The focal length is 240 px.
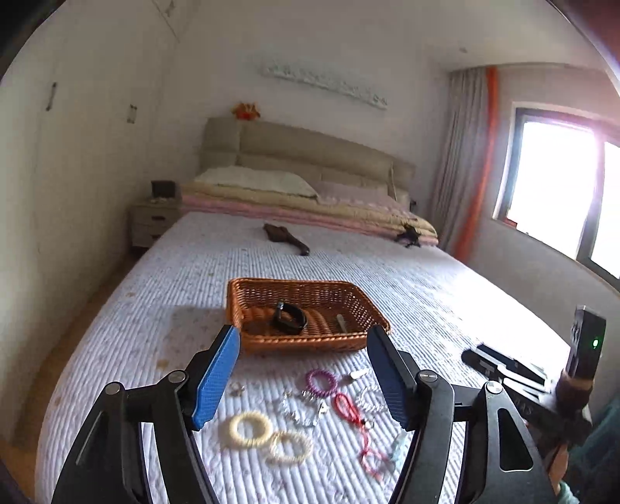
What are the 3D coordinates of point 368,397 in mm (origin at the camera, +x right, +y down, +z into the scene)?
(101, 210, 331)

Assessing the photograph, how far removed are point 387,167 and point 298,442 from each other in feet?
7.07

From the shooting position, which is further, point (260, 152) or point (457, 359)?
point (260, 152)

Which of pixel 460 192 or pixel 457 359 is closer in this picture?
pixel 457 359

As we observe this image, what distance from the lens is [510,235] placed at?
144.7 centimetres

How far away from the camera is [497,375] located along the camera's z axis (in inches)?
5.78

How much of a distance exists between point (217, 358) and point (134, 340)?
1.140 ft

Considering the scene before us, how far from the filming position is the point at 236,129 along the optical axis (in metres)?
1.54

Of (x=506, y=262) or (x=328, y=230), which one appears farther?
(x=506, y=262)

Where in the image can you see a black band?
(290, 317)

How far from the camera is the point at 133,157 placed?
4.171ft

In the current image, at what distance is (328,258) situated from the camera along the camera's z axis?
89.2 cm

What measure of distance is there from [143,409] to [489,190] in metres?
2.47

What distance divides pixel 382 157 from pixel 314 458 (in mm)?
2178

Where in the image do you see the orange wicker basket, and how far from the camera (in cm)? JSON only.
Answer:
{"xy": [310, 287], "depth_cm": 52.0}

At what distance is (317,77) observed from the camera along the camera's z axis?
1.56 metres

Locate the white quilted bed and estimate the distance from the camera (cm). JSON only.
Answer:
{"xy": [426, 287], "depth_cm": 82.4}

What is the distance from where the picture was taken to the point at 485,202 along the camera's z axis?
1.69 metres

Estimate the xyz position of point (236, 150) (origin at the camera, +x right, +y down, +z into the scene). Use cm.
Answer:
(-51.4, -86.3, 159.6)

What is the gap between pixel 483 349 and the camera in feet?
0.68
